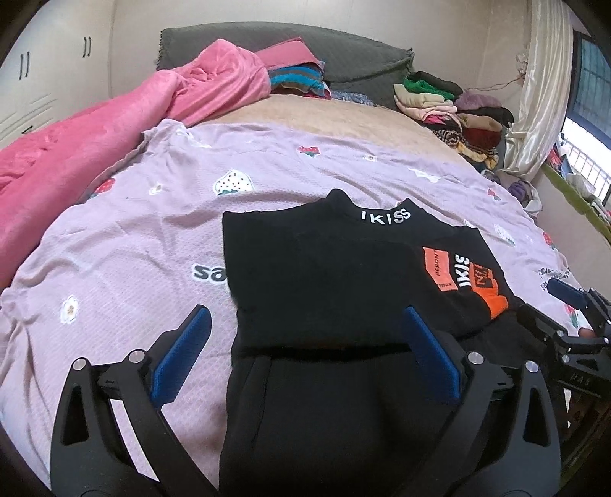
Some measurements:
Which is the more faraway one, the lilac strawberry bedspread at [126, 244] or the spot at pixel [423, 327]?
The lilac strawberry bedspread at [126, 244].
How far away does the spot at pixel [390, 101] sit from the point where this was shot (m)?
1.652 m.
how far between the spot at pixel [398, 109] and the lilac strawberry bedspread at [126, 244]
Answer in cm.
212.4 cm.
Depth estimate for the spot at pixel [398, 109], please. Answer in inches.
66.2 in.
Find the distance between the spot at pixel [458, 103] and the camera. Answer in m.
1.264 m.
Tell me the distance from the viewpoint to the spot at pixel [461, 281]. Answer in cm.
24.4 cm.
